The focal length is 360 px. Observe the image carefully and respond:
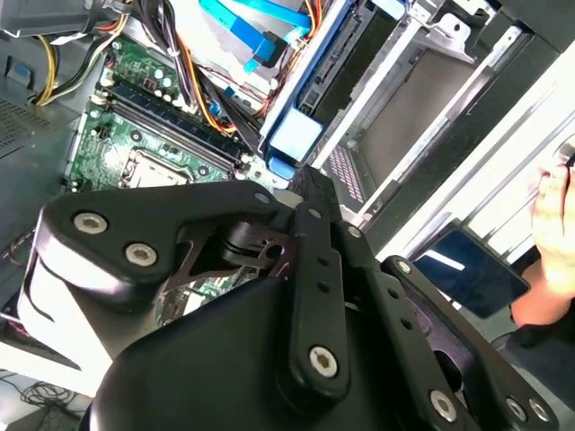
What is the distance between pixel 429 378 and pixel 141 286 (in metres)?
0.062

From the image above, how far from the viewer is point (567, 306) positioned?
1.732 feet

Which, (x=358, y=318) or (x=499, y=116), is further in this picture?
(x=499, y=116)

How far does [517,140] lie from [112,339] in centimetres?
42.5

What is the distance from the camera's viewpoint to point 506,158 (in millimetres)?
383

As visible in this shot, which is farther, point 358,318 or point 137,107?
point 137,107

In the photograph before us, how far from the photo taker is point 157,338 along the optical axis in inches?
2.51

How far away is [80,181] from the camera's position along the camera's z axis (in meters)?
0.384

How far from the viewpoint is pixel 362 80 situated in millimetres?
199

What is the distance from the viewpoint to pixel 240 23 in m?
0.161

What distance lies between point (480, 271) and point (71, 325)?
478 mm

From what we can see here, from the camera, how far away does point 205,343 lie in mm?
66

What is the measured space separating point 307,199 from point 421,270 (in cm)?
35.3

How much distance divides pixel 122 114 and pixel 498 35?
0.313 m

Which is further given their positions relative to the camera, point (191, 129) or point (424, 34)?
point (191, 129)

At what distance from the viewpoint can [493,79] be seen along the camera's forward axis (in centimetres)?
17.8

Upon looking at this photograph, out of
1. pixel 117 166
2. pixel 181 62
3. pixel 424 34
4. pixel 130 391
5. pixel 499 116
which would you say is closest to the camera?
pixel 130 391

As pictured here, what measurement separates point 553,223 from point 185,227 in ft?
1.414

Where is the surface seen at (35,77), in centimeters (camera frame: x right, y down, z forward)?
(-24.4, -13.1, 34.2)

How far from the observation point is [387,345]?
0.082 meters

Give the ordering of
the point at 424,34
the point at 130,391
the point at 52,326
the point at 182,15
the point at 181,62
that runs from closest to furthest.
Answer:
the point at 130,391, the point at 52,326, the point at 424,34, the point at 181,62, the point at 182,15

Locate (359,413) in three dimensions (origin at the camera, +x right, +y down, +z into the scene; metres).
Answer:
(0.014, 0.039, 0.068)

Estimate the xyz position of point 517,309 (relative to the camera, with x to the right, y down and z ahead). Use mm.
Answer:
(384, 161, 584)
